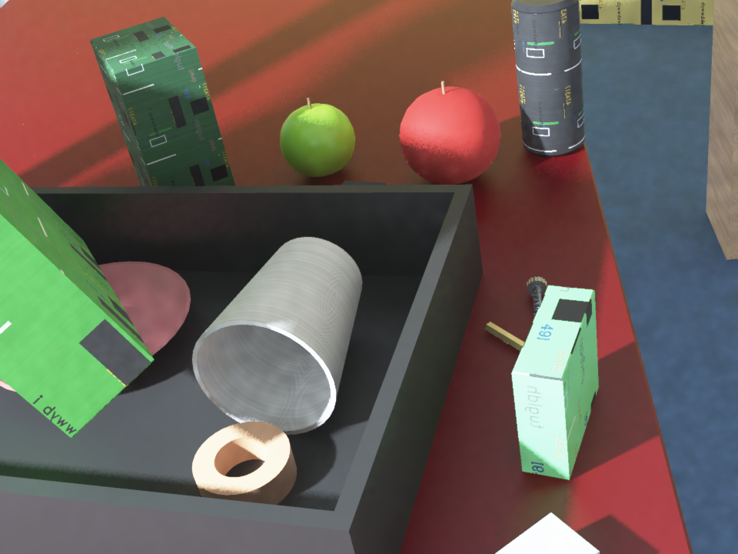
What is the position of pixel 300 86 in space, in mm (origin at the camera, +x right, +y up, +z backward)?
(-73, 205, -1035)

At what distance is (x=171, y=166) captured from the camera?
0.78 meters

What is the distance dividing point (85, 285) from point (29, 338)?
4.8cm

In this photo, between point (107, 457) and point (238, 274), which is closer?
point (107, 457)

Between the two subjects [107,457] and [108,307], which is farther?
[107,457]

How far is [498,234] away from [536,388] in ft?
0.85

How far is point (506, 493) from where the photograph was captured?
0.53m

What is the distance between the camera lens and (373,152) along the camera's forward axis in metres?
0.88

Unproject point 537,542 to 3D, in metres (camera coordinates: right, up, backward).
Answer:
(0.083, -0.130, -0.471)

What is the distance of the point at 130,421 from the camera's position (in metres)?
0.63

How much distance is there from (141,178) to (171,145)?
3.19 inches

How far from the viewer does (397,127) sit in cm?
91.7

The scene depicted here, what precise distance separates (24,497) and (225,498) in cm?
10.7

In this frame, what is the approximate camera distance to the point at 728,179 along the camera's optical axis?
192.0cm

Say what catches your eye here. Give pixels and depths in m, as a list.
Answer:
- box (556, 381): 0.489 m
- cup (269, 361): 0.628 m

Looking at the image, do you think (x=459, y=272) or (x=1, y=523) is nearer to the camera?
(x=1, y=523)

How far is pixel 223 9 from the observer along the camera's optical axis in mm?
1289

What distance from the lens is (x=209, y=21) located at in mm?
1260
